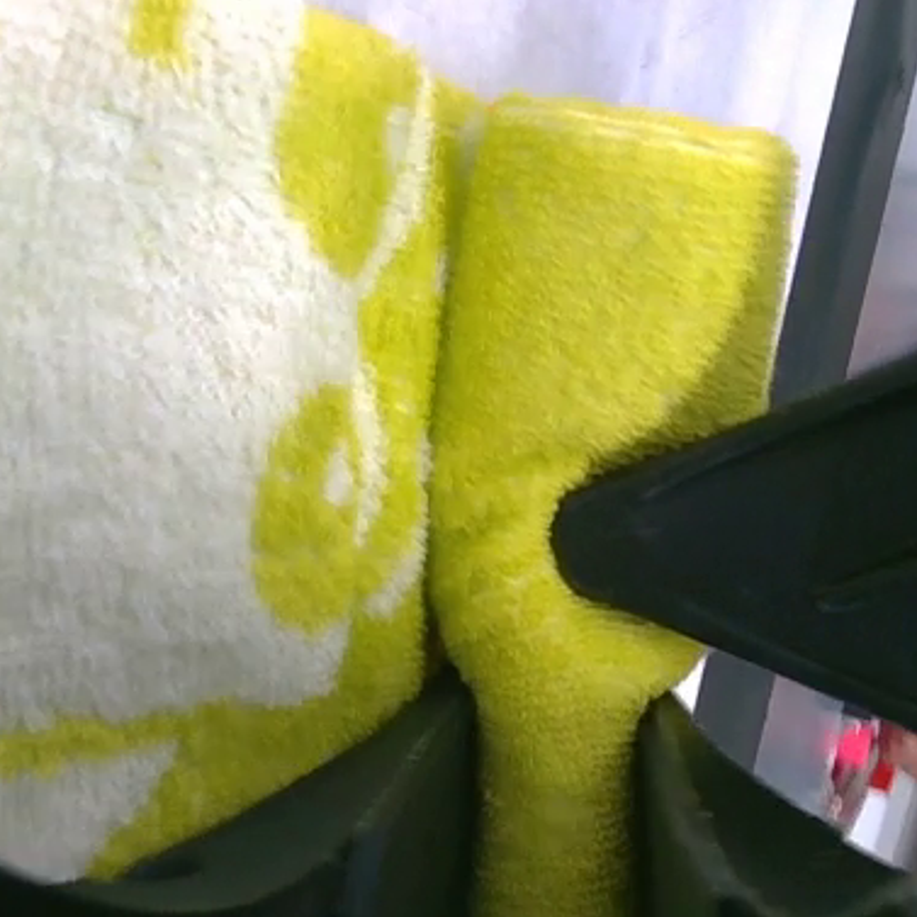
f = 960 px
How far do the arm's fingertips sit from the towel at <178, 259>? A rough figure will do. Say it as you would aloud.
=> nine centimetres
